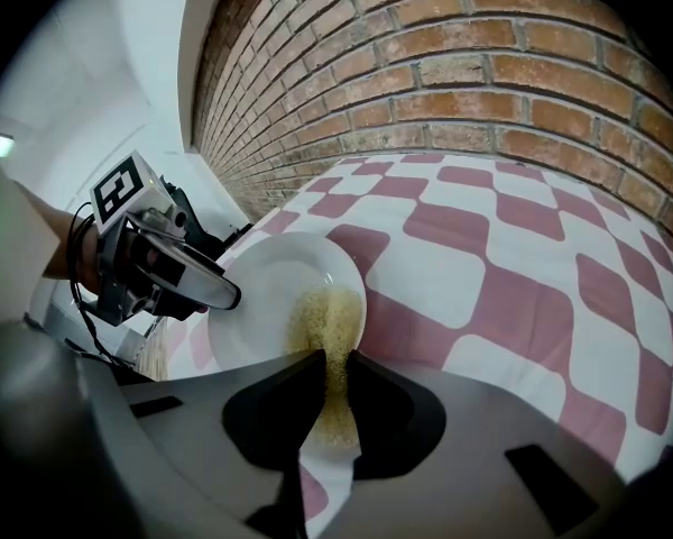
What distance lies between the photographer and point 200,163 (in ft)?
5.318

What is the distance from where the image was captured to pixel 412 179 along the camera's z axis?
9.34 inches

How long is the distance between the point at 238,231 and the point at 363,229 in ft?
8.842

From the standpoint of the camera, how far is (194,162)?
157.2cm

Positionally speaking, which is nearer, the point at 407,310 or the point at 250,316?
the point at 407,310

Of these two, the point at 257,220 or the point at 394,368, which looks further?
the point at 257,220

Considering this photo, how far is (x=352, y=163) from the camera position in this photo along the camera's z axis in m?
0.381

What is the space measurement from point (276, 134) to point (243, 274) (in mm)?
661

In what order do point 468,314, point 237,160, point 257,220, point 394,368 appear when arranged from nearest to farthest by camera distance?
point 394,368
point 468,314
point 237,160
point 257,220

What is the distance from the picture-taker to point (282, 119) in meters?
0.455

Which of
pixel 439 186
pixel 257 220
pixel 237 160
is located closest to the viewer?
pixel 439 186

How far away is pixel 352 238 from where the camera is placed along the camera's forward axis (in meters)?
0.197

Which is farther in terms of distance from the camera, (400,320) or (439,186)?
(439,186)

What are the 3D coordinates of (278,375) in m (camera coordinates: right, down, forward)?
(-0.027, 0.050, 0.070)

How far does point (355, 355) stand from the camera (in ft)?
0.315

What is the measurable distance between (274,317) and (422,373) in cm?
12.9

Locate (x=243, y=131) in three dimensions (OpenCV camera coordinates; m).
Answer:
(-0.464, -0.688, 0.642)

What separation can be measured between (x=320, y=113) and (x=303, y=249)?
0.453 m

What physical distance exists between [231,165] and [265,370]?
5.221 ft

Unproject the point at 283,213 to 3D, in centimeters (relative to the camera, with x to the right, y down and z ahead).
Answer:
(-10.8, -11.3, 32.6)

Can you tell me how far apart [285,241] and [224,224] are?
2.669 meters

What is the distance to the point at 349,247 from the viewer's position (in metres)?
0.189

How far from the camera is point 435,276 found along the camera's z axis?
129 millimetres
